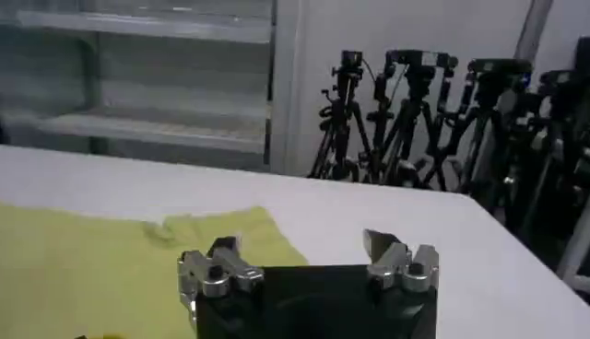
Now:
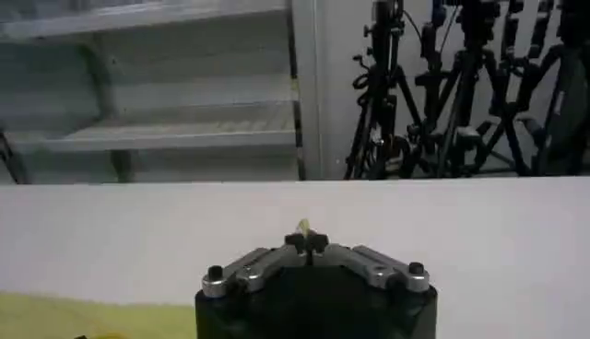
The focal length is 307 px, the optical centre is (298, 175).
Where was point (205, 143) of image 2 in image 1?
[184, 142]
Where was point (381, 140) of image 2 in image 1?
[335, 161]
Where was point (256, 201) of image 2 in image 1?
[227, 182]
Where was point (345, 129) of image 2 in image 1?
[309, 150]
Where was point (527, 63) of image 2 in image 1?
[457, 117]
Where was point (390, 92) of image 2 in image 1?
[347, 123]
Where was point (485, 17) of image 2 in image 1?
[424, 77]
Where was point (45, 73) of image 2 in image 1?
[43, 59]
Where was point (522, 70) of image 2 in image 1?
[452, 122]
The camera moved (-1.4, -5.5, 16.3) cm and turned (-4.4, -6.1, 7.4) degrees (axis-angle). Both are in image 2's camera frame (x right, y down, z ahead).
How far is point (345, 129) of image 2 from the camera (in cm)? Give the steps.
Match in image 1: (309, 150)
Lens distortion: small
With the camera's turn undone = (309, 150) rotated by (4.4, 6.1, -7.4) degrees = (337, 122)
Parallax in x = 337 - 345 = -8 px, too small to triangulate
Depth ≈ 137.1 cm
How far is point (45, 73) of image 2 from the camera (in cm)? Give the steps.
Match in image 1: (43, 59)
Lens distortion: small
With the camera's turn undone = (43, 59) rotated by (4.4, 6.1, -7.4) degrees = (75, 72)
Parallax in x = 75 - 45 = 30 px
Pixels from centre = 75 - 298 = -223 px
Depth = (focal length · move right - pixels from centre · move ahead) / parallax = (307 · (-1.4) - (-223) · 16.3) / 30 = (-429.8 - (-3634.9)) / 30 = 3205.1 / 30 = 106.8 cm
